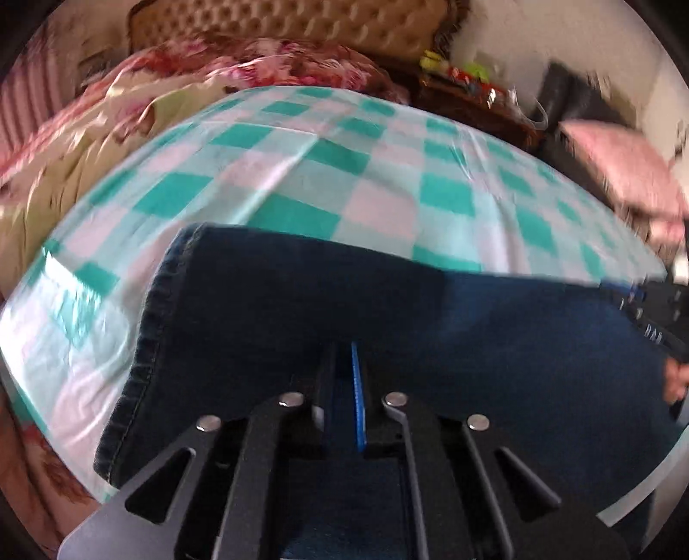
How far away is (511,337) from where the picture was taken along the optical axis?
0.142 m

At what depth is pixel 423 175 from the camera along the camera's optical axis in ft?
0.825

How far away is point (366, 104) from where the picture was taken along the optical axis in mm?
375

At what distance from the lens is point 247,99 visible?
1.092 ft

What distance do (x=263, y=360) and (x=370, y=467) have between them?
6.7 centimetres

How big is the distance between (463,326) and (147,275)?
0.193m

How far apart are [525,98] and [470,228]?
132.4 centimetres

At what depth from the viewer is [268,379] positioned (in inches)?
4.23

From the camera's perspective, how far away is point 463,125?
15.71 inches

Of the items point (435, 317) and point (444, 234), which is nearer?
point (435, 317)

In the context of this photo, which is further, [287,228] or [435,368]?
[287,228]

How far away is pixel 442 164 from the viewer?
0.902 ft

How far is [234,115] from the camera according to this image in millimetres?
284

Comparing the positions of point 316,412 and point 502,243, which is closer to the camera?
point 316,412

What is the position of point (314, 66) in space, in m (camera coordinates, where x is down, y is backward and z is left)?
(-0.612, -0.565, 0.079)

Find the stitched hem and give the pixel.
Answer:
(146, 344)

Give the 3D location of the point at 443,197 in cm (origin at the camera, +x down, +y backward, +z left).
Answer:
(-8.2, -23.3, -9.7)

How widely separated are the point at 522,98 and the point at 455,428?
58.44 inches
